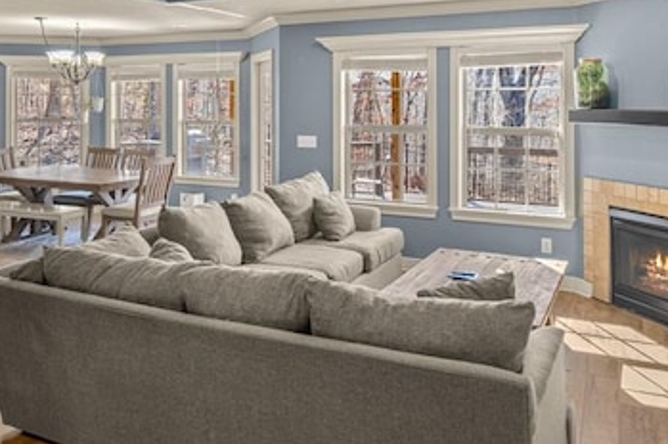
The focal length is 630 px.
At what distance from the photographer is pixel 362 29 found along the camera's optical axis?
5586 millimetres

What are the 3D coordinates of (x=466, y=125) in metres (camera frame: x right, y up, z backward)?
(1.17, 0.86, -5.47)

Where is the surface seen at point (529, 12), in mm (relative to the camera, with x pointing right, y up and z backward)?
(1606, 1723, -4960)

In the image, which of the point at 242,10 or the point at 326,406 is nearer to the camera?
the point at 326,406

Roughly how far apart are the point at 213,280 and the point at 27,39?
22.3ft

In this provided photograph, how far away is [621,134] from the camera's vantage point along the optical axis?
15.1 ft

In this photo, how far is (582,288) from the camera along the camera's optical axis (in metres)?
5.07

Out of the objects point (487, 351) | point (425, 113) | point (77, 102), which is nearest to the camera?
point (487, 351)

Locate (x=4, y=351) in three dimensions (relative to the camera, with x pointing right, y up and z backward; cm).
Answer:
(-144, -56, -284)

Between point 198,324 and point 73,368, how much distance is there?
0.71m

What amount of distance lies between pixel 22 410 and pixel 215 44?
519cm

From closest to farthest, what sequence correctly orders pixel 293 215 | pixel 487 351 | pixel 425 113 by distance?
pixel 487 351 → pixel 293 215 → pixel 425 113

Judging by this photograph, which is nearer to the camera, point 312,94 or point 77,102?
point 312,94

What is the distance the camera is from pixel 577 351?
157 inches

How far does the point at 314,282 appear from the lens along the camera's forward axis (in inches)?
88.3

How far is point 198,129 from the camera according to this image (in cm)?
759

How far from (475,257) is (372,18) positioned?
2.49 meters

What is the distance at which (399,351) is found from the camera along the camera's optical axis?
2014 millimetres

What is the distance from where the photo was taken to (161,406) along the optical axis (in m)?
2.45

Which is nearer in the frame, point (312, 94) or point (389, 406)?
point (389, 406)

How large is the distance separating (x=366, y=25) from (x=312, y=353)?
414 centimetres

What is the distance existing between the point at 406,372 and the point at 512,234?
3653 millimetres

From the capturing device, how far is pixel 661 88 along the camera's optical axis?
13.8 ft
